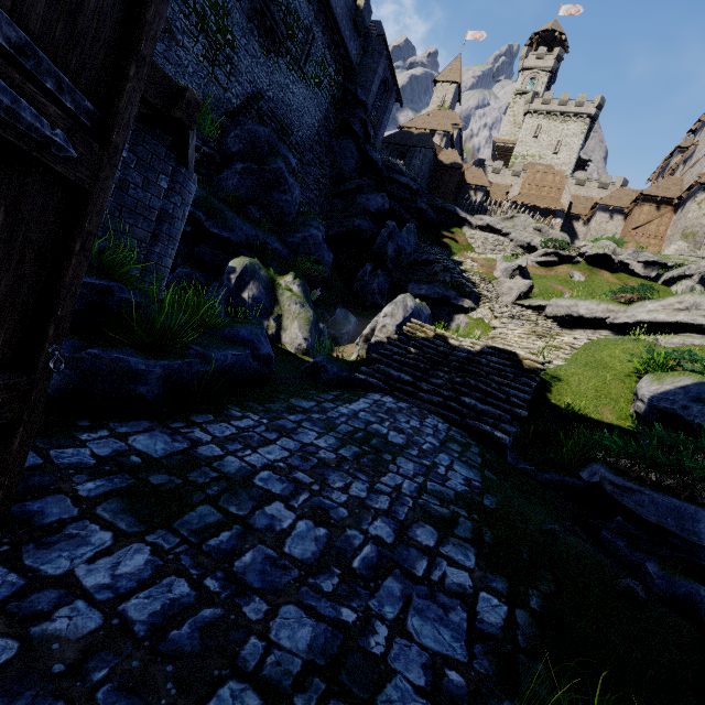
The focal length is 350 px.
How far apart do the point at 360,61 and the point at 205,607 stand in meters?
33.1

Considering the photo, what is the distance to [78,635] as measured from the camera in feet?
5.25

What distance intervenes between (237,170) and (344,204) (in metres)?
13.7

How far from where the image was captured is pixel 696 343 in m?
13.2

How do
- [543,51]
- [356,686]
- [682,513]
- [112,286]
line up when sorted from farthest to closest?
[543,51] > [682,513] > [112,286] > [356,686]

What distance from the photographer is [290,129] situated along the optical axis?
71.3 ft

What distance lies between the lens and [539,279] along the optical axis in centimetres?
2403

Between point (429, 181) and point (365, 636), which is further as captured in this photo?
point (429, 181)

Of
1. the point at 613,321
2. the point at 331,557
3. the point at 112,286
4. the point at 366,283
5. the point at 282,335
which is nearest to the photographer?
the point at 331,557

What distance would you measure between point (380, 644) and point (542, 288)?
24609 mm

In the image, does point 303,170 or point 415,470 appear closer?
point 415,470

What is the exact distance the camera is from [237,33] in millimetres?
16875

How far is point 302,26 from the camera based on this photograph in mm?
20406

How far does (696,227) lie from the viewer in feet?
98.4

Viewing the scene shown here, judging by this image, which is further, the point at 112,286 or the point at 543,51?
the point at 543,51

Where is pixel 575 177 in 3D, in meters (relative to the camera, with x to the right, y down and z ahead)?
(32.97, -25.80, 52.09)

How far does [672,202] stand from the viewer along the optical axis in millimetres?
33344

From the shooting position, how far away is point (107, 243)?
151 inches

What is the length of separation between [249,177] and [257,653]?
1786cm

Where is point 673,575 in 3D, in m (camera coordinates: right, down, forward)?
(3.20, 2.22, 3.51)

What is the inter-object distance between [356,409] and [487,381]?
392 cm

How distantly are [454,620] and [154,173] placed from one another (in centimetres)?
675

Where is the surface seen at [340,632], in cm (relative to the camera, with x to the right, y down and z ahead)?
(-7, 167, 210)
